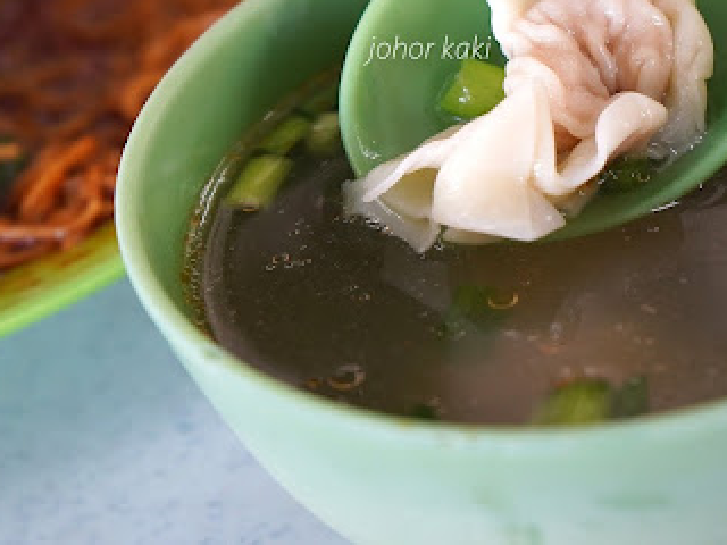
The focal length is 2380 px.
The wonton dumpling is how far from the camera (millimetres)?

Around 302 mm.

What's the distance to the bowl rim at (648, 425) from the camera position (millimetres)?

Around 237 mm.

The chopped spring onion at (594, 403) — depth (millimetres)?

Around 267 mm.

How far is the point at (510, 350) from me, looking through this camera (millimetres)?

Around 278 mm.

Along the viewing direction, how far away is the point at (707, 116) (millimetres)?

Around 309 mm.

